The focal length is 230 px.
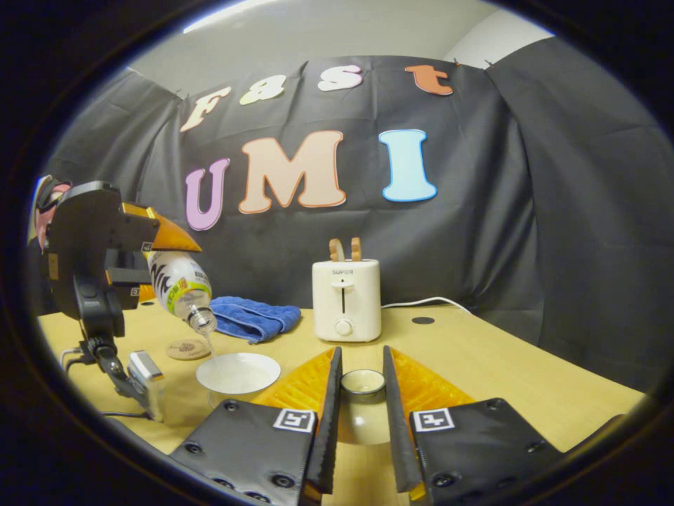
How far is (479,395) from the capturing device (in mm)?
178

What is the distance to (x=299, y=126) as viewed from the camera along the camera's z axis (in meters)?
0.793

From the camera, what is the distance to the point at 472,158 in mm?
621

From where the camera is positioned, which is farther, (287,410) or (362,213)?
(362,213)

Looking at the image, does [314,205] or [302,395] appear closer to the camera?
[302,395]

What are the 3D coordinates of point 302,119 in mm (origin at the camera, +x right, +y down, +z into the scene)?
(-163, -628, 793)

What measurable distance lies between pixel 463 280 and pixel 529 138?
0.670 m

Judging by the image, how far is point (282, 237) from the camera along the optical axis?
79.6 cm

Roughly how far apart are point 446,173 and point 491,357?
663mm

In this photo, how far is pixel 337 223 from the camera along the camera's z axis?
0.768m

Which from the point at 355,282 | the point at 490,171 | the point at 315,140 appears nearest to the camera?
the point at 355,282

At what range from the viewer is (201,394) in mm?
192

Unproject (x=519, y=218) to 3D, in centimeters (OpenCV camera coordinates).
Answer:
(59.4, -13.7, 55.9)

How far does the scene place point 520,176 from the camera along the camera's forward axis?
544 mm

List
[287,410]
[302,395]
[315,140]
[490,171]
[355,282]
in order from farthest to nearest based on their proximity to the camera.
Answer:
[315,140]
[490,171]
[355,282]
[302,395]
[287,410]

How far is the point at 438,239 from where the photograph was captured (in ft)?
2.169

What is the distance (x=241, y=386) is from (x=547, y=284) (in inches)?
32.11

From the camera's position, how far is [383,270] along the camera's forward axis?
0.719 metres

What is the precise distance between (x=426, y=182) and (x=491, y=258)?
363mm

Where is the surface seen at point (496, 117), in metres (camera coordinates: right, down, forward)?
(0.603, -0.628, 0.579)

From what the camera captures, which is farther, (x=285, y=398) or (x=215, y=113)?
(x=215, y=113)

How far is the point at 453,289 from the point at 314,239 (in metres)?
0.508

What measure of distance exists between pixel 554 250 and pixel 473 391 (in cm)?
60.2
